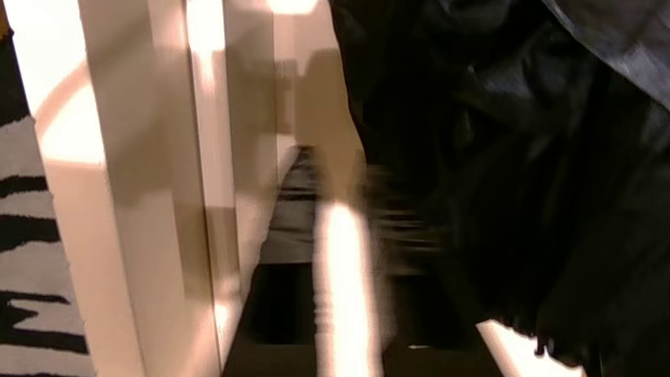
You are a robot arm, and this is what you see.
Can you tell if the point at 30,352 is more than 1900 millimeters away from the camera? No
The point at 16,114 is how far from the point at 35,256? Measure in mm. Leave out the unit. 195
Where along the depth axis is the point at 16,114, counting from the camera? Measure in mm. Leave out the unit. 611
The point at 29,243 — depth? Measure in mm. Leave out the unit. 691
